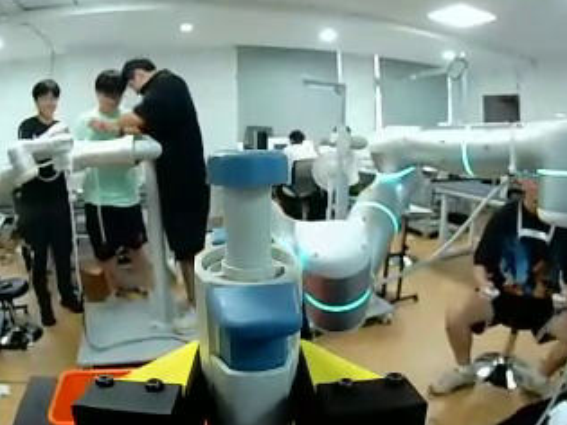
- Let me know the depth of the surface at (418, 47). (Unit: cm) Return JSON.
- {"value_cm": 517}
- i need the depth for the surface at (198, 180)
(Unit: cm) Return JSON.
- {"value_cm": 197}
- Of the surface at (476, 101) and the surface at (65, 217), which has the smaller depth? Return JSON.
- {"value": "surface at (65, 217)"}
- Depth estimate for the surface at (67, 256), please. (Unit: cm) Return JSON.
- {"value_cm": 241}
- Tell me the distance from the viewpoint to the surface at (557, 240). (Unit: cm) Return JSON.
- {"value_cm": 143}
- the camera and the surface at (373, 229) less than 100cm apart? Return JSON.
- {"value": true}
